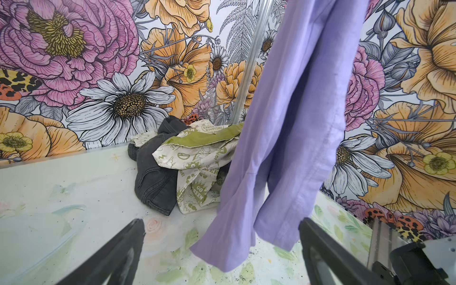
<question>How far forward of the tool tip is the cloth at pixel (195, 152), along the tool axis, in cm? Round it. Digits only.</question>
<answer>24</answer>
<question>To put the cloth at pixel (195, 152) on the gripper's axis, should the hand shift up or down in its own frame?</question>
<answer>down</answer>
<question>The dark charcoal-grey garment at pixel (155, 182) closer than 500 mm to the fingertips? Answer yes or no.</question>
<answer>Yes.</answer>
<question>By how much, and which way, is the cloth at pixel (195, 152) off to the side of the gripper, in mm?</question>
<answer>left: 56</answer>
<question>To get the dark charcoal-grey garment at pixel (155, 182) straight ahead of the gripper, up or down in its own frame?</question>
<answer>down</answer>
